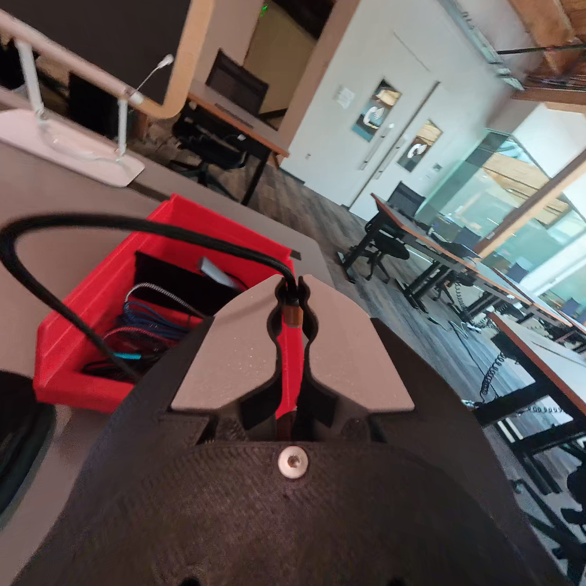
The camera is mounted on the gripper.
In camera coordinates, the spot at pixel <435, 315> has a depth of 3.218 m.
In camera coordinates, the spot at pixel <11, 163> has a depth of 0.389 m.
In camera coordinates, the spot at pixel <246, 425> has a depth of 0.072 m.
In camera coordinates, the spot at pixel <318, 59> has a depth of 4.226 m.
In camera coordinates, the spot at pixel <565, 214> has a depth of 4.617 m.
In camera coordinates, the spot at pixel <110, 17> has a depth of 0.384 m.
